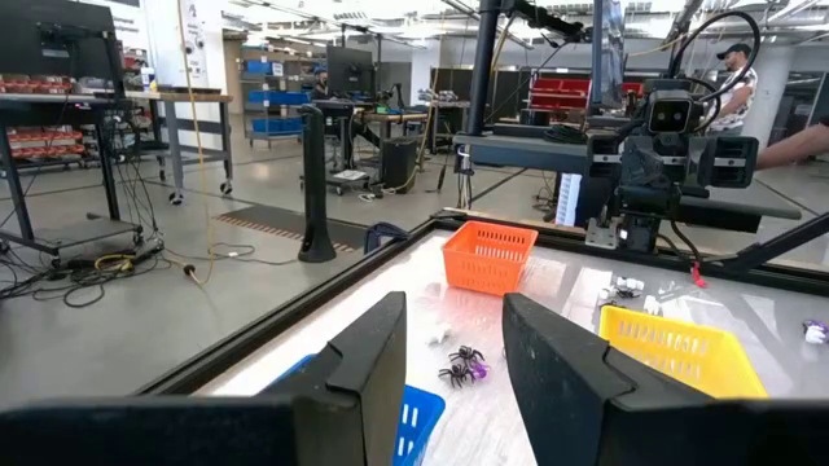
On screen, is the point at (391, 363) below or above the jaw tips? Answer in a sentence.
The point at (391, 363) appears below the jaw tips in the picture.

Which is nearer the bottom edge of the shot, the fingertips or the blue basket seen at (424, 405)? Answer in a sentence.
The blue basket seen at (424, 405) is closer to the bottom edge than the fingertips.

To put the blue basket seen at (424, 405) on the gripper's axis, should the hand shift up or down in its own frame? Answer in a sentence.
For pointing at the blue basket seen at (424, 405), the required vertical shift in the gripper frame is down.

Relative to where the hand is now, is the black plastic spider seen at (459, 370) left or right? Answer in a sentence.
In this image, the black plastic spider seen at (459, 370) sits on the gripper's right.

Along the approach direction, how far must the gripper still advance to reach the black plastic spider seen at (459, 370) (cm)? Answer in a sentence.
For the fingertips to be even with the black plastic spider seen at (459, 370), the arm must advance 23.2 centimeters.

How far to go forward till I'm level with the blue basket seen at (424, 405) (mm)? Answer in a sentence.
The gripper's remaining advance to be level with the blue basket seen at (424, 405) is 127 millimeters.

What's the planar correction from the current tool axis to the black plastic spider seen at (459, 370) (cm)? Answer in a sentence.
To center the black plastic spider seen at (459, 370) on the tool axis, the gripper moves 2.8 centimeters right and 19.8 centimeters down.

